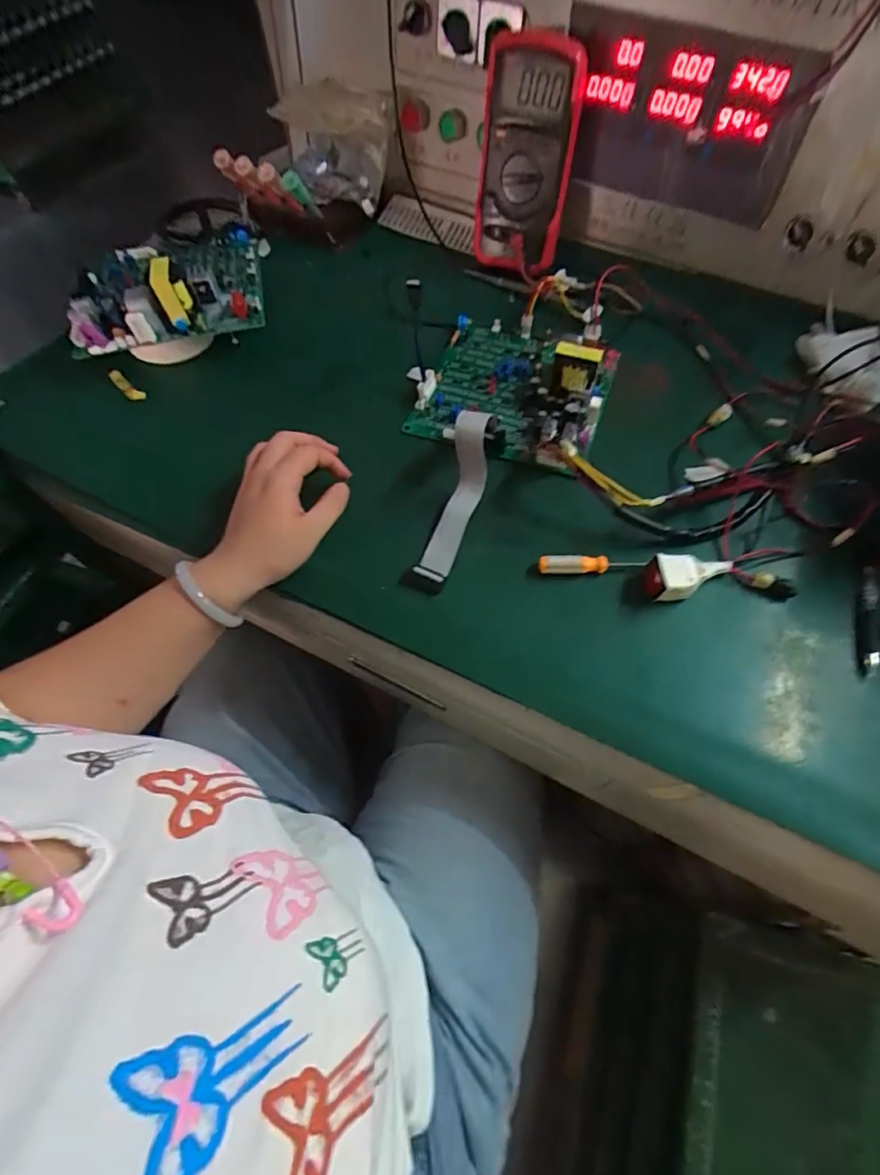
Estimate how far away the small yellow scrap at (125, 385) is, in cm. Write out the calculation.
Edge pixels: (108, 371), (143, 401)
True span: about 4.6 cm
Apparent span = sqrt((143 - 108)^2 + (401 - 371)^2) = 46 px
Focal length: about 510 px
Distance from the camera = focal length * true span / apparent span = 510 * 4.6 / 46 = 51.0 cm
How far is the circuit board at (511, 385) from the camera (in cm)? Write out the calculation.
Edge pixels: (416, 383), (597, 428)
True span: about 18.3 cm
Apparent span = sqrt((597 - 416)^2 + (428 - 383)^2) = 187 px
Distance from the camera = focal length * true span / apparent span = 510 * 18.3 / 187 = 49.9 cm
